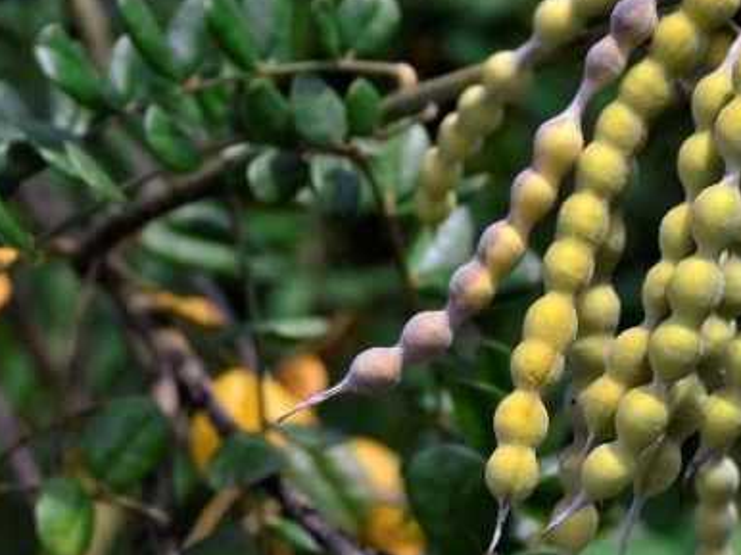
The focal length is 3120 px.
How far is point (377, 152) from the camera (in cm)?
52.8
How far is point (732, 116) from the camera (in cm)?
44.0
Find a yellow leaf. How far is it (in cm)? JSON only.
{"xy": [240, 411], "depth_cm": 56.9}
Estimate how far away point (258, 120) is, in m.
0.520
